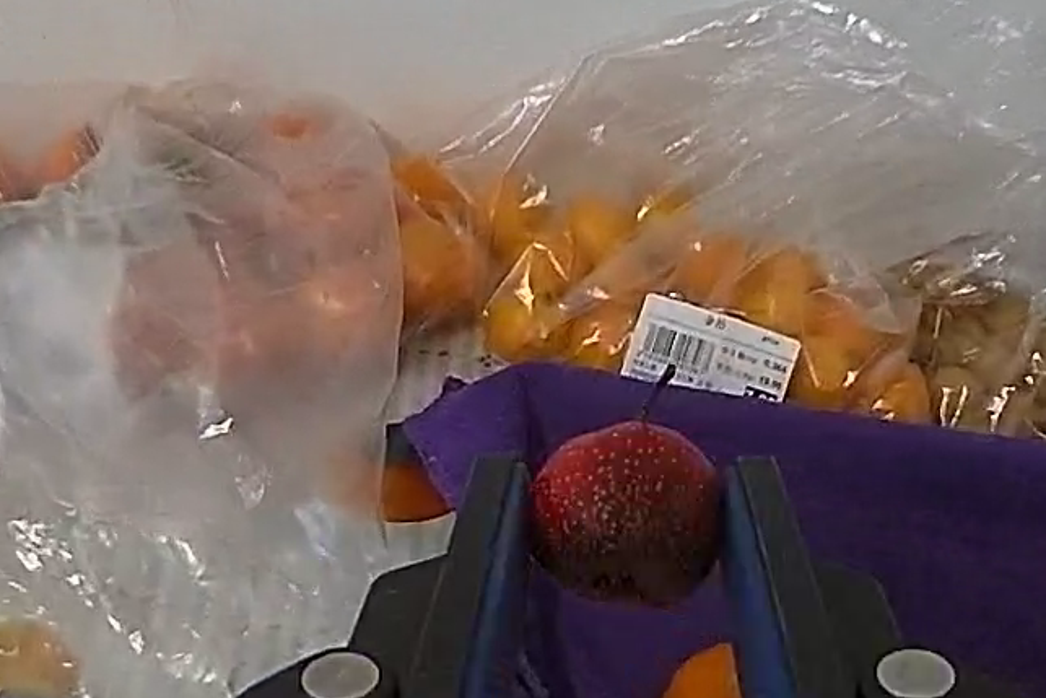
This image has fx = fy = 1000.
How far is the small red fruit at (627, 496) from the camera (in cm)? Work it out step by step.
True span ≈ 2.2 cm
Endpoints: (617, 599), (635, 421)
Span in pixels = √((635 - 617)² + (599 - 421)²) = 179 px
Distance from the camera = focal length × true span / span in pixels = 1000 × 2.2 / 179 = 12.3 cm
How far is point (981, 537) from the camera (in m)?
0.326
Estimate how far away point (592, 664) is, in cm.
26.7
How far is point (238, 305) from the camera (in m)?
0.279
